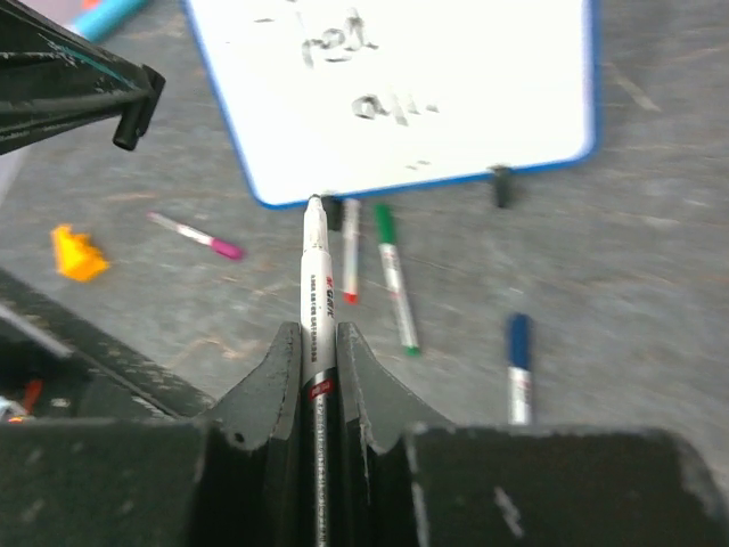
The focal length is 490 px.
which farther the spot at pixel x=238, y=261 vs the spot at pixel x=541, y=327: the spot at pixel x=238, y=261
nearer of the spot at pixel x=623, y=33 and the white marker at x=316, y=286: the white marker at x=316, y=286
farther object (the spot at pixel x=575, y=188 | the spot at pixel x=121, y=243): the spot at pixel x=121, y=243
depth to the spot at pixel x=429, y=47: 0.368 m
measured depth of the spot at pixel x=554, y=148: 0.384 m
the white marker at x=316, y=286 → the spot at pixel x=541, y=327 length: 0.282 m
